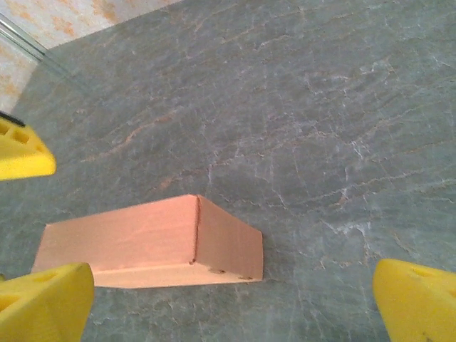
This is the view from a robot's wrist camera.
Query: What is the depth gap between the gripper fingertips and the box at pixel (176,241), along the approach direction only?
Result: Roughly 0.056 m ahead of the tips.
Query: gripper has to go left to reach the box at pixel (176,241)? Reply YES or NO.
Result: YES
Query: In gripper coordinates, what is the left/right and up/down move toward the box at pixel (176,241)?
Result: Go 0.032 m left and 0.035 m down.
